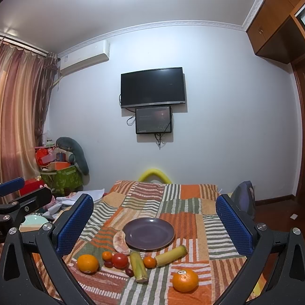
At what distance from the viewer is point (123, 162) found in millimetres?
1731

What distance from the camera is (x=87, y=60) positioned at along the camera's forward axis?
5.187 ft

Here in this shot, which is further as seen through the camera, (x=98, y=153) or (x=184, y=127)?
(x=98, y=153)

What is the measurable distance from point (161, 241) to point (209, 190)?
476 millimetres

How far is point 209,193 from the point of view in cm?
75.9

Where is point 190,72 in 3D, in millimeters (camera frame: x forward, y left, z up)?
(1471, -437, 926)

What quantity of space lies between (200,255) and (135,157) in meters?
1.411

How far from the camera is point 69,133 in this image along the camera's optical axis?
183.5 centimetres

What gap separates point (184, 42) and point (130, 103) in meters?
1.081

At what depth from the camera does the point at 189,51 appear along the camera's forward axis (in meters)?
1.432

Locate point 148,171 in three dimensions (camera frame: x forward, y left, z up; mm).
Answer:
(1658, 39, -213)

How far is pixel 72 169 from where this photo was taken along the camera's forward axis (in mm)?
1657

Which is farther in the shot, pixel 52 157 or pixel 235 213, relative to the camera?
pixel 52 157

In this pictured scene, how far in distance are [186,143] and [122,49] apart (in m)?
1.497

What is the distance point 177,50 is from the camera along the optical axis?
1458mm

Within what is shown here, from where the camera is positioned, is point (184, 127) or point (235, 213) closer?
point (235, 213)

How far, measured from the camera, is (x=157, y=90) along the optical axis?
1.488 meters
